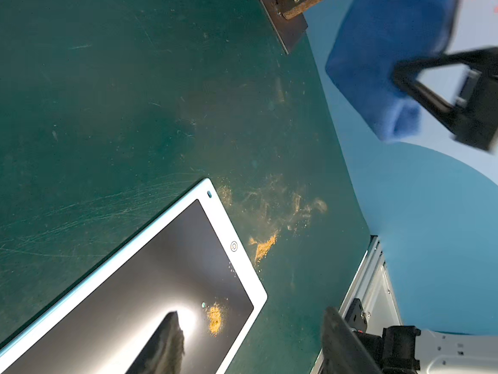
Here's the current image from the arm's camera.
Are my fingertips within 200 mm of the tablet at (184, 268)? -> no
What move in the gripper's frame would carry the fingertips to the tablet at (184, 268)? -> 74 mm left, 167 mm down, 162 mm forward
